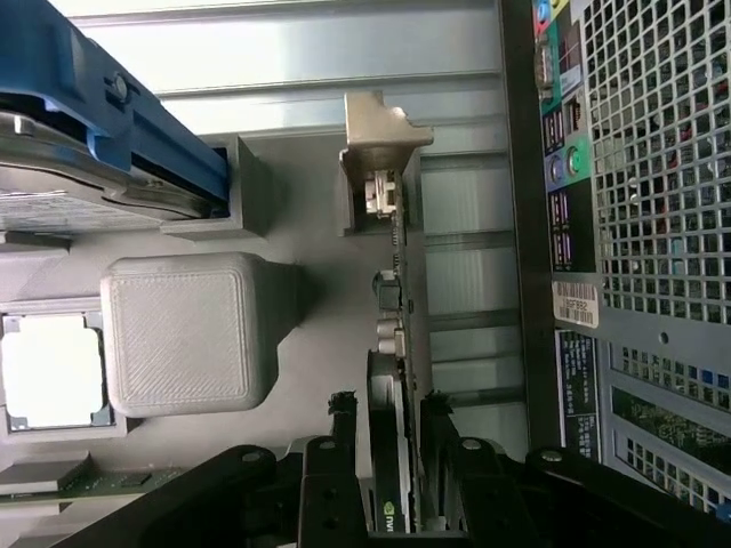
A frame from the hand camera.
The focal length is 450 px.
Query: Who's farther from the camera here, the blue bracket at (114, 127) or the gpu at (401, 331)?
Result: The gpu.
Query: How far away from the viewer does the grey block at (187, 331) sit, in mm?
Result: ~77 millimetres.
Query: Which object, the surface at (268, 488) or the surface at (355, 22), has more distance to the camera?
Result: The surface at (355, 22).
Query: please estimate depth for the surface at (484, 458)
(in mm)
Result: ~99 millimetres.
Query: Camera distance of the surface at (402, 528), in mm?
Result: ~145 millimetres.
Query: What depth does the camera see the surface at (265, 16) at, in mm?
Result: ~218 millimetres.
Query: How far away does the surface at (153, 521) sit from the point where this was shot, in mm?
Result: ~76 millimetres.
Query: What is the distance between the camera and the surface at (563, 142), in mm?
Result: ~186 millimetres.
